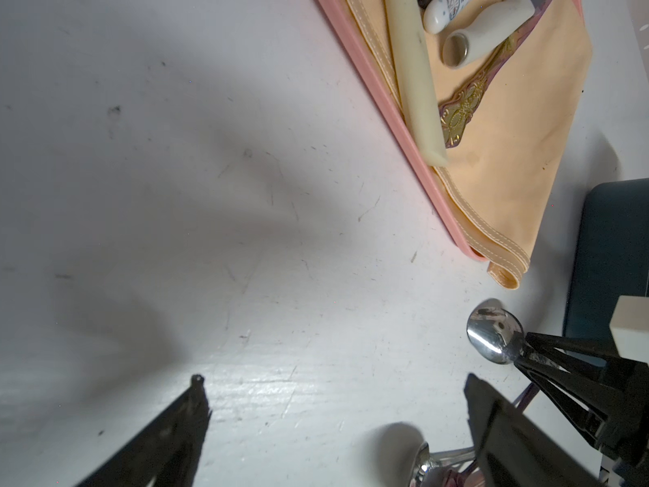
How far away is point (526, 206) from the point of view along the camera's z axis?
7.88 inches

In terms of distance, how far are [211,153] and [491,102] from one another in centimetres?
20.0

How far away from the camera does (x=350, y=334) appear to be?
15.3 cm

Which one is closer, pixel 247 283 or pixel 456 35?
pixel 247 283

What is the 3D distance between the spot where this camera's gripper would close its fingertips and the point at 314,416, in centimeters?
6.2

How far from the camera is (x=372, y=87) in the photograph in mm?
137

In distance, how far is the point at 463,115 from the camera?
17.3 centimetres

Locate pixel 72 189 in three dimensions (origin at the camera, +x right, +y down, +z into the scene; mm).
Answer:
(-79, -16, 89)

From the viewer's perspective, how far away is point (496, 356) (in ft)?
0.77

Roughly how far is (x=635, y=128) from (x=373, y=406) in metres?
0.64

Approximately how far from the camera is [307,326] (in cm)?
13.9

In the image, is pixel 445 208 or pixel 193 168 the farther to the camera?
pixel 445 208

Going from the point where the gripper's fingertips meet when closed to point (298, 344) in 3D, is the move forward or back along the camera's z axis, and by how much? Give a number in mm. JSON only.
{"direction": "forward", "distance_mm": 41}

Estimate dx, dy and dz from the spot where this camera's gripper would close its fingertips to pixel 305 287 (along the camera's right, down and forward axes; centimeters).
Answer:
(-1.4, -2.9, 4.0)

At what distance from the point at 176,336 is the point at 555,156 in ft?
0.94

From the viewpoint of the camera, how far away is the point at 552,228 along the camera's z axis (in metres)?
0.29

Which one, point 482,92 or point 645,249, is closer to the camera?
point 482,92

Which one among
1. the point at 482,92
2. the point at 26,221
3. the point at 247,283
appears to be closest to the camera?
the point at 26,221

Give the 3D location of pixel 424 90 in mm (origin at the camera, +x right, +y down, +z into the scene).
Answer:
(53, -76, 141)

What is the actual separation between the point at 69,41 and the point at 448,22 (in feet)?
0.56

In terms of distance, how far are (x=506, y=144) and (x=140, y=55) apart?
23.6cm

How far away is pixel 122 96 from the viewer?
3.65 inches

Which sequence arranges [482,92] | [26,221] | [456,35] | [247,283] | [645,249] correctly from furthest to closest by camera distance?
[645,249] → [482,92] → [456,35] → [247,283] → [26,221]

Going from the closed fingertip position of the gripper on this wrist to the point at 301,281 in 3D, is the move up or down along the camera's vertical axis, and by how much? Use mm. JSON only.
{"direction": "up", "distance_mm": 32}

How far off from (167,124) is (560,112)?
0.30 meters

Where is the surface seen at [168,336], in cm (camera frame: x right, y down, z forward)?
(-5.9, 3.3, 10.7)

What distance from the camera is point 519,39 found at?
0.20 meters
